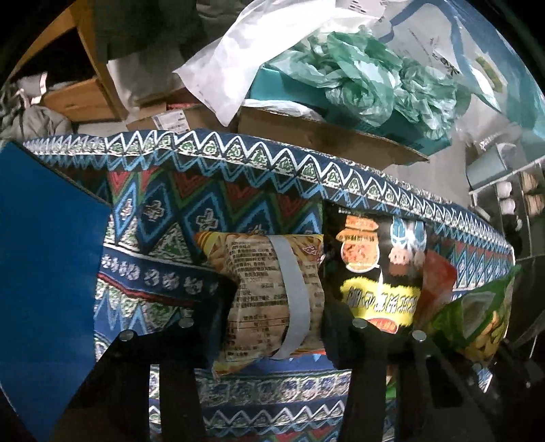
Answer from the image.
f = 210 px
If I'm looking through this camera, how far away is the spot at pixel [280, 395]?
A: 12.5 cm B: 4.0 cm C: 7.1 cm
A: 12.5 cm
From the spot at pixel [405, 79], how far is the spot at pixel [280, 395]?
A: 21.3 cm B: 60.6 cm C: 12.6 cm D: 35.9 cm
D: 35.9 cm
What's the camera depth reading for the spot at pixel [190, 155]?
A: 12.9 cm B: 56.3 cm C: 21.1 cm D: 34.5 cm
A: 12.9 cm
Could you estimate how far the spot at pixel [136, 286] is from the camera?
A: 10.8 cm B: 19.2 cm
A: 10.8 cm
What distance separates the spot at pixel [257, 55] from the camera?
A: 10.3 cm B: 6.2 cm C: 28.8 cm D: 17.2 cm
D: 17.2 cm
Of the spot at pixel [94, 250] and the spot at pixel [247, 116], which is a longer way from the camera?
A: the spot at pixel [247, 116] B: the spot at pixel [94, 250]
A: the spot at pixel [247, 116]
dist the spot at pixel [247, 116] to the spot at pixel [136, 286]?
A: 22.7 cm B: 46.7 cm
A: 22.7 cm
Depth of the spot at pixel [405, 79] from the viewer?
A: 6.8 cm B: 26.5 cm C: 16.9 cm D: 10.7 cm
C: 16.9 cm
